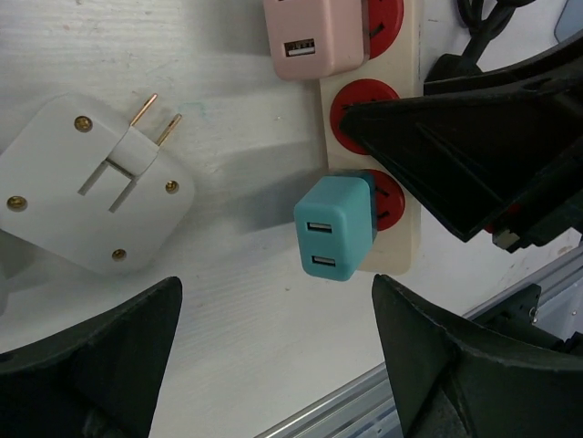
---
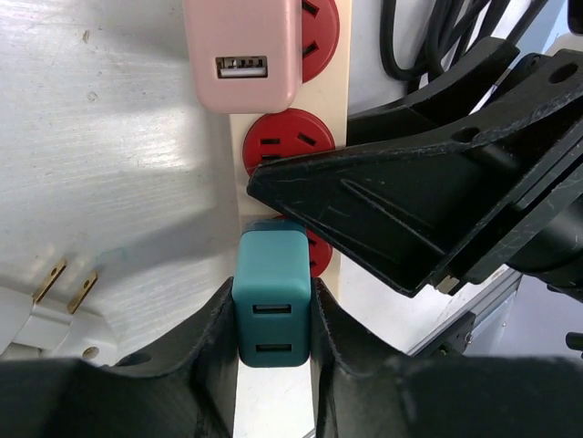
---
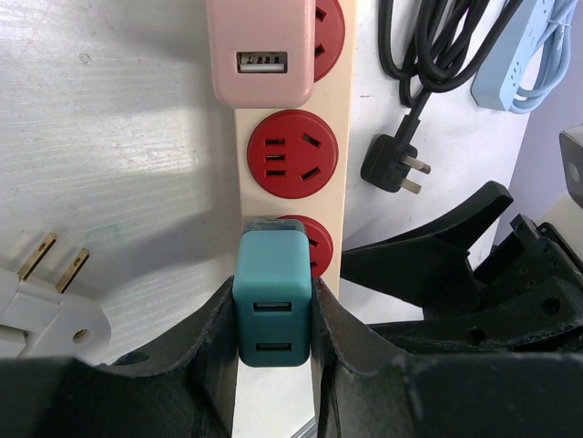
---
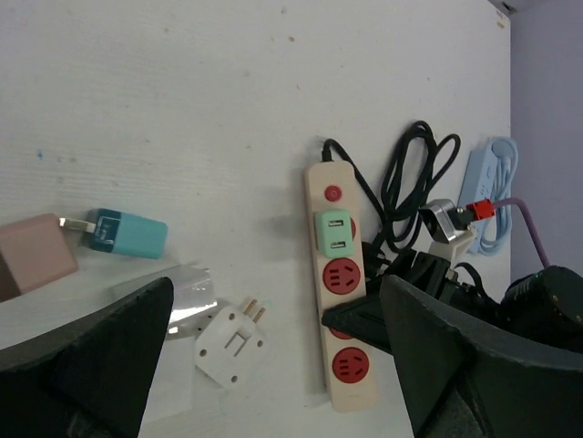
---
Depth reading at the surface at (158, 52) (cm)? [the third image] 12.9
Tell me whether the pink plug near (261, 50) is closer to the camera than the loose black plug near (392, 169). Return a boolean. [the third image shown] True
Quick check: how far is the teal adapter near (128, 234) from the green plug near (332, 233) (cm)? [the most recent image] 15.4
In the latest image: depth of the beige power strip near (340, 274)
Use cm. 34.2
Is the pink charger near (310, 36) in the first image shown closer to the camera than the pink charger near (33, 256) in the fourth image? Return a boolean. True
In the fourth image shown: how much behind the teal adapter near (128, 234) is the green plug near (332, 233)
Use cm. 6.9
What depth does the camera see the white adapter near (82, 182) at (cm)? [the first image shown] 13.2
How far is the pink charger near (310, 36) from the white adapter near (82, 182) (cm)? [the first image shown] 10.1
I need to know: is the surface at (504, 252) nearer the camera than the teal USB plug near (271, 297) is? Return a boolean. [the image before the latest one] False
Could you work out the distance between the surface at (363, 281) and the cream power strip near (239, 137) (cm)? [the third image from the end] 18.3
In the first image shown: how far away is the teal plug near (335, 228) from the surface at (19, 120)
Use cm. 12.8
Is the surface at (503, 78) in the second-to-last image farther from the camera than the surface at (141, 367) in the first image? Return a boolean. True
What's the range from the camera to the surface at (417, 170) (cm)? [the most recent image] 48.9
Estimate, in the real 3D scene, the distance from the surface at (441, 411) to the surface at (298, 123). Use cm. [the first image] 15.3
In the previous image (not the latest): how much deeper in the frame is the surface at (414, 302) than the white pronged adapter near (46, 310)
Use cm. 14.5
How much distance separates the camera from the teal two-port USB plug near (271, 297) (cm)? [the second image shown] 11.4
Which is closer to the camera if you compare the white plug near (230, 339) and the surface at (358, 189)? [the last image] white plug near (230, 339)
